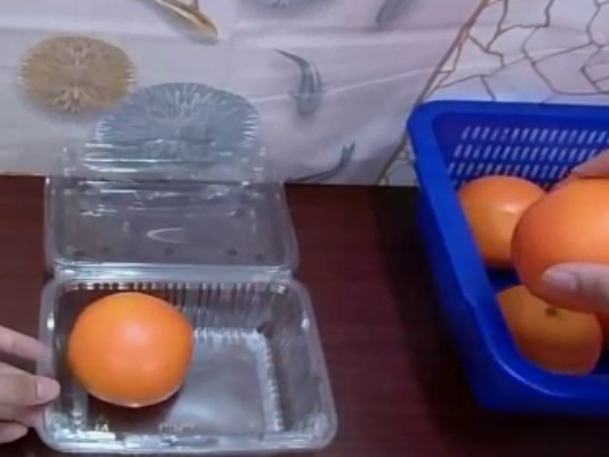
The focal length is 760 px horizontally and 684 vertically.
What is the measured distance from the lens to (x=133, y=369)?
0.441 meters

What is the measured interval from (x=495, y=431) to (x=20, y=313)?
34.1 cm

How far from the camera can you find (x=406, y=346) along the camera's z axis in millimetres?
564

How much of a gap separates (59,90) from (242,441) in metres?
0.292

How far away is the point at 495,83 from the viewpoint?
607 mm

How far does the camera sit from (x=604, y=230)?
1.352 ft

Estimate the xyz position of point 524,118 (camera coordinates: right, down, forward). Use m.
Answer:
(0.155, -0.088, 0.615)

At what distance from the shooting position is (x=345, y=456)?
0.494 m

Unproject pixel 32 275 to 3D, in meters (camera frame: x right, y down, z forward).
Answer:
(-0.205, 0.039, 0.549)

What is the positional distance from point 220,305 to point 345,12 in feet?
0.728

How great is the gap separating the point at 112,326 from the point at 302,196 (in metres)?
0.273

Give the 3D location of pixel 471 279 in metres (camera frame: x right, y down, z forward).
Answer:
(0.097, 0.035, 0.490)

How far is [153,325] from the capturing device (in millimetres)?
446

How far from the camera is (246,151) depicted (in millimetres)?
603

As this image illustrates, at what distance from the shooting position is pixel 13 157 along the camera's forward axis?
1.880ft

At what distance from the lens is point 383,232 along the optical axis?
2.115 ft
